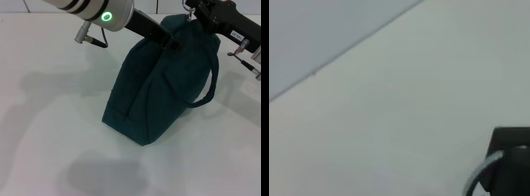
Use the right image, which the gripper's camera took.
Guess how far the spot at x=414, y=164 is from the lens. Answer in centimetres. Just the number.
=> 48
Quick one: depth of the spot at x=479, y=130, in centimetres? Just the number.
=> 51
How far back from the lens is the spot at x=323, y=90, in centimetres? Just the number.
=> 52
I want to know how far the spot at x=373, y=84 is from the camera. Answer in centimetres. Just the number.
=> 53
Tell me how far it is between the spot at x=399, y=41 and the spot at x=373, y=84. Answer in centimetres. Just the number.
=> 6
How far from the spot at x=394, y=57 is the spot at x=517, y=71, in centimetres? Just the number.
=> 11
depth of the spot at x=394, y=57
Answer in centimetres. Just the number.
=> 56
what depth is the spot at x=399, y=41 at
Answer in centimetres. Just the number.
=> 58
